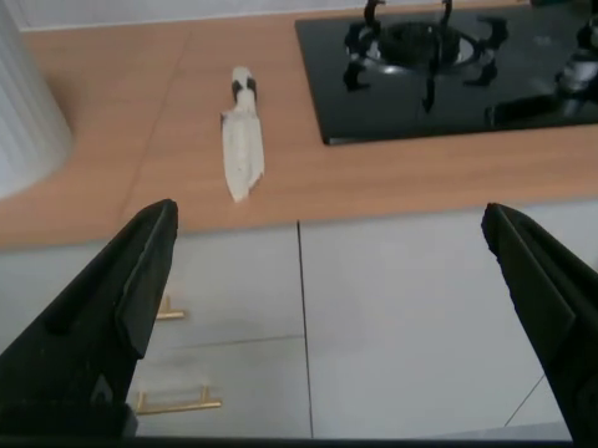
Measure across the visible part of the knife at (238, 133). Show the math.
Actual span ≈ 4.1 cm
Edges: (222, 135), (261, 132)
Span in the image = √((261 - 222)² + (135 - 132)²) = 39 px
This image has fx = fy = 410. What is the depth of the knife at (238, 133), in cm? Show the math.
Depth = focal length · actual span / span in the image = 410 · 4.1 / 39 = 43.1 cm
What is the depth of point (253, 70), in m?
0.570
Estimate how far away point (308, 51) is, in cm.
60.2
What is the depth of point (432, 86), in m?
0.520
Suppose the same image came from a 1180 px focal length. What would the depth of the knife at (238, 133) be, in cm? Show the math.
Depth = focal length · actual span / span in the image = 1180 · 4.1 / 39 = 124.1 cm
